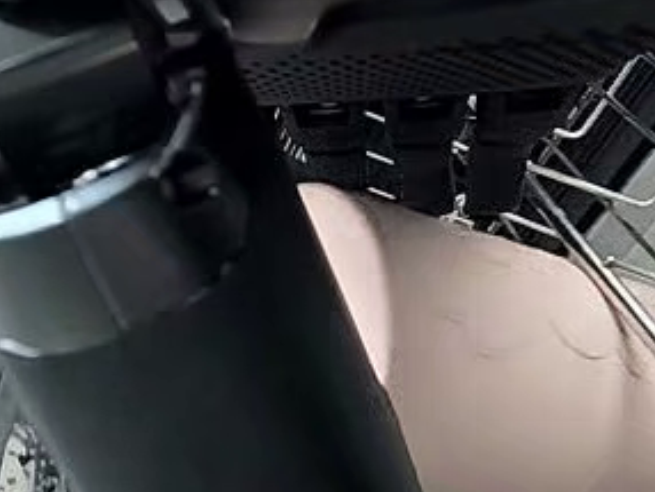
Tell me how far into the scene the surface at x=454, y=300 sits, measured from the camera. 12.8 centimeters
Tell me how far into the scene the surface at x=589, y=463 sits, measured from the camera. 12.8 centimeters
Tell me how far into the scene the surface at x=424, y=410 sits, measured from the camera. 11.8 centimeters
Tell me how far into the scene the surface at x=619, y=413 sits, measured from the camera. 13.2 centimeters
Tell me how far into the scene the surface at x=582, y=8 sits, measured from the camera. 6.1 centimeters
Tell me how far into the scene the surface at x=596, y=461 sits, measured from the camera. 12.9 centimeters
